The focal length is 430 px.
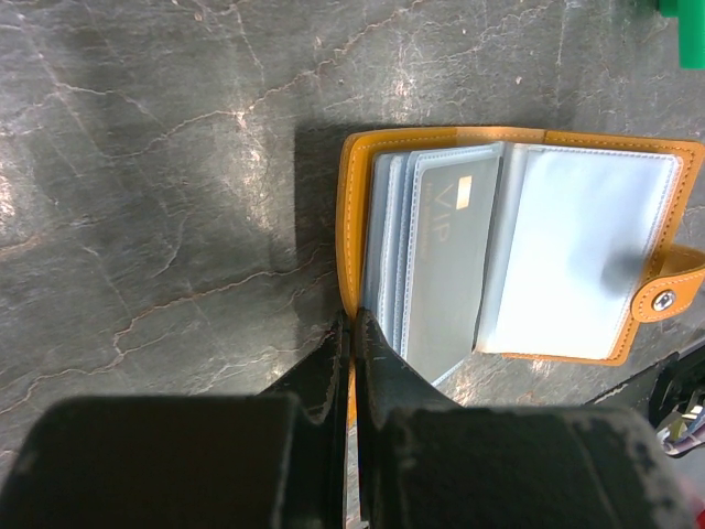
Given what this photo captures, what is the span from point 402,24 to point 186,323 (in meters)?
0.116

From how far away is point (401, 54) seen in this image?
13.8 cm

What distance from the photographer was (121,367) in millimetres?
130

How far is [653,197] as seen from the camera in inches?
6.36

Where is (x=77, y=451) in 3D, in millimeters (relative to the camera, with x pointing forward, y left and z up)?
(31, 21, -14)

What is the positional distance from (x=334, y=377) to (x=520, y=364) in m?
0.189

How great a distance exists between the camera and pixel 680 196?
0.530 ft

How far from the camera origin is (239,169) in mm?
126

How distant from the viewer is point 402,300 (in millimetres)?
142

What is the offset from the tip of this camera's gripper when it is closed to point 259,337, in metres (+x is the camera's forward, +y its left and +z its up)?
(0.002, 0.033, -0.005)

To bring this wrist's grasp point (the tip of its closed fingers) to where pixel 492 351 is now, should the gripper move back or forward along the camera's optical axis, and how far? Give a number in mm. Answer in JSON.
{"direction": "forward", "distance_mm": 43}

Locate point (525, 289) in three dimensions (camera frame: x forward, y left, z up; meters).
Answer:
(0.180, -0.070, -0.010)

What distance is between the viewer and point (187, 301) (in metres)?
0.133

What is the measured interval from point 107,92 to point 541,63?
0.504 ft

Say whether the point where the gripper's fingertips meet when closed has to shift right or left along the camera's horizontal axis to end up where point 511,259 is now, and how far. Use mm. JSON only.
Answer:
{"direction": "right", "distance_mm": 64}

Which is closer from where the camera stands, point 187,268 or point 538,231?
point 187,268

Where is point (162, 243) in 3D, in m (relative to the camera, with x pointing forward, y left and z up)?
(0.123, 0.056, 0.006)

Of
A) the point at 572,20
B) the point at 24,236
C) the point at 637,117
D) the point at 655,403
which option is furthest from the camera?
the point at 655,403

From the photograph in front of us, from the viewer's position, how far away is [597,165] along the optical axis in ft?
0.527

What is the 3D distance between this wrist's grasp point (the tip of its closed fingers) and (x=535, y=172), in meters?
0.089

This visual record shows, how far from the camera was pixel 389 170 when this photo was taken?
0.125m

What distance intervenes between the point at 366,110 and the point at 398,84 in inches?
0.57

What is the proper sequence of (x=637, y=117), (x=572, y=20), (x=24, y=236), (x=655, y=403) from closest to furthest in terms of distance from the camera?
(x=24, y=236), (x=572, y=20), (x=637, y=117), (x=655, y=403)

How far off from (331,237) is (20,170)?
87 millimetres

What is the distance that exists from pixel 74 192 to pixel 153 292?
0.034 metres

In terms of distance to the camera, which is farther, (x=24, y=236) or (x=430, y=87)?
(x=430, y=87)

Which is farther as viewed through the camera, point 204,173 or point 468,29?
point 468,29
